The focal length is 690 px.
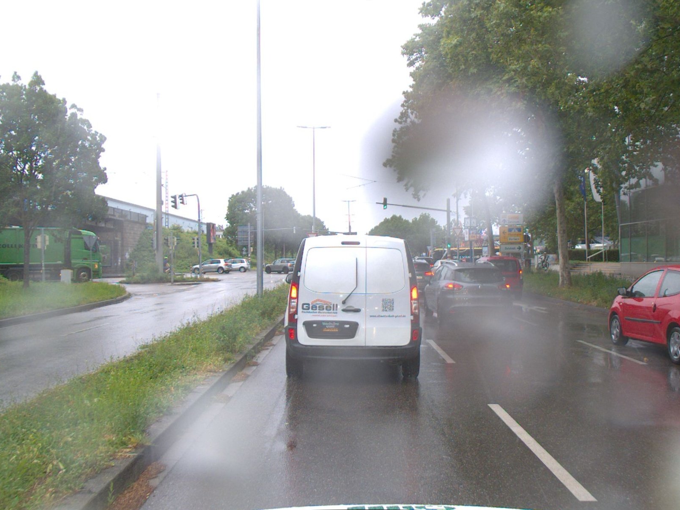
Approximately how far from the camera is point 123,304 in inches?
1091

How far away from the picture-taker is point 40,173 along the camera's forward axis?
3345cm

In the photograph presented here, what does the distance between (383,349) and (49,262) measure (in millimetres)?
46345

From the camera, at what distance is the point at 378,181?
8.24m

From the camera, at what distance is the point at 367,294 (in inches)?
326

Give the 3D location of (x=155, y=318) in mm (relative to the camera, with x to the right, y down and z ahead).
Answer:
(-5191, 1716, 19562)

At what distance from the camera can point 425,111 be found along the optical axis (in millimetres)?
31924

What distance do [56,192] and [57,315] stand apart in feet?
23.8

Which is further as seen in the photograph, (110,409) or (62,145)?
(62,145)

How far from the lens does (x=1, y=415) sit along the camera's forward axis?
20.3 ft

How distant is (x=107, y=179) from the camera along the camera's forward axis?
30.3m

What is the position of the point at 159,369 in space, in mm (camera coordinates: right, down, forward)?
(-1870, 1128, 7206)

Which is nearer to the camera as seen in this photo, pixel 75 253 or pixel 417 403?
pixel 417 403

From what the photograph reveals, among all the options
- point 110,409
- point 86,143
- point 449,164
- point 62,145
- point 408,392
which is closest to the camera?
point 110,409

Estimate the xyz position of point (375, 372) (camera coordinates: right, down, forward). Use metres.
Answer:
(0.45, 1.43, 8.75)

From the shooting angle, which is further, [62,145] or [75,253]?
[75,253]

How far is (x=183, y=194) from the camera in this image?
183 ft

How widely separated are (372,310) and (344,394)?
1.01 m

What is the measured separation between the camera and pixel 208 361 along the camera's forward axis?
8486mm

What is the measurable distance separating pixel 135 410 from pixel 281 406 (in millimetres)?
2855

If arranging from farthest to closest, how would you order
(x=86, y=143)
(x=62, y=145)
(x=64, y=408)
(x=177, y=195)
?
(x=177, y=195) → (x=86, y=143) → (x=62, y=145) → (x=64, y=408)

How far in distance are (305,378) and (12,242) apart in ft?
149

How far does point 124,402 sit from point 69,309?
1925 centimetres
